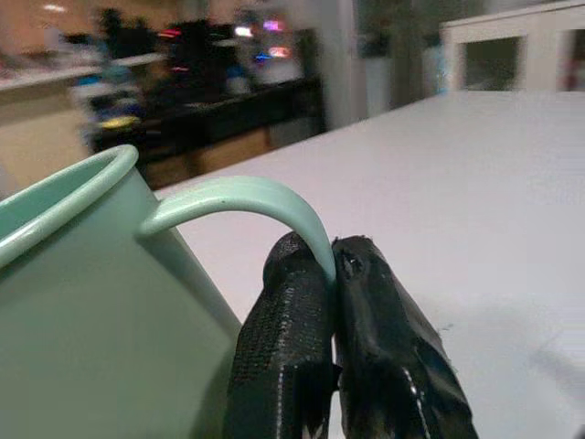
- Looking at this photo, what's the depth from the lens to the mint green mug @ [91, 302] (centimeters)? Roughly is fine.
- 7 cm
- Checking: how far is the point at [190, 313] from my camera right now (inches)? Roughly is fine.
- 4 in
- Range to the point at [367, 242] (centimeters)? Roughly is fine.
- 8 cm
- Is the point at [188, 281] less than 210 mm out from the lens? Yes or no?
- yes
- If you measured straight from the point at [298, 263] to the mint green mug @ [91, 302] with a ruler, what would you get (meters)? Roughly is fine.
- 0.04 m
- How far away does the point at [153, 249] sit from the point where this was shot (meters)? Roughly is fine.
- 0.08 m
